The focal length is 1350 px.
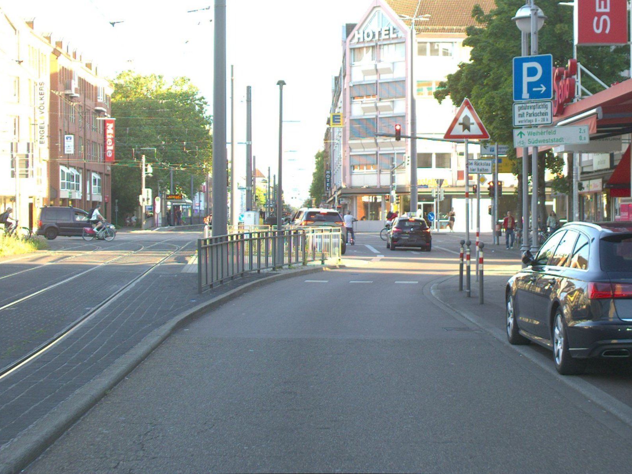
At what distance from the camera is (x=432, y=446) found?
9.12 m

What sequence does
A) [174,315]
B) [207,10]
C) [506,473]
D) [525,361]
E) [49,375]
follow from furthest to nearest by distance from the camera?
[207,10]
[174,315]
[525,361]
[49,375]
[506,473]

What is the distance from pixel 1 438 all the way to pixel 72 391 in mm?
2281

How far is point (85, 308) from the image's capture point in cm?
2044

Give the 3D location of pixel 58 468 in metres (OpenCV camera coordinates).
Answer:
(-1.56, 1.39, 8.17)

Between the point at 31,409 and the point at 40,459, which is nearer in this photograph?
the point at 40,459

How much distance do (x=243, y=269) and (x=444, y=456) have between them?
1907 centimetres

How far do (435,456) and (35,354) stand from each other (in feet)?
21.2

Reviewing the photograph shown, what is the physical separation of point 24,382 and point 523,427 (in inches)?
170

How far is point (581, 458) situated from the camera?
871 centimetres

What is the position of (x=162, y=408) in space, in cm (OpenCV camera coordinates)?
(-122, 135, 1076)

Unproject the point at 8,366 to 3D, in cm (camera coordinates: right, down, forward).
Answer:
(-291, 122, 1283)

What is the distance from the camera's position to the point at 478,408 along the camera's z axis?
11.0 m

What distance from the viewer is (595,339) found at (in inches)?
465

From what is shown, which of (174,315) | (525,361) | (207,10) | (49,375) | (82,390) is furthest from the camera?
(207,10)

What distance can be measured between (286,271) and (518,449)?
74.6 feet

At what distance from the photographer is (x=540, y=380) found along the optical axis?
41.8ft

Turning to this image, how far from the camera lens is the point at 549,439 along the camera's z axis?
9.46 meters

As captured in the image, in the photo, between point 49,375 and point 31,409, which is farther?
point 49,375

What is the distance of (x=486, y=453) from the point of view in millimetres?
8831

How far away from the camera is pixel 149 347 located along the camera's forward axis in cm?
1463

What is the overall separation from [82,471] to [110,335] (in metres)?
7.99
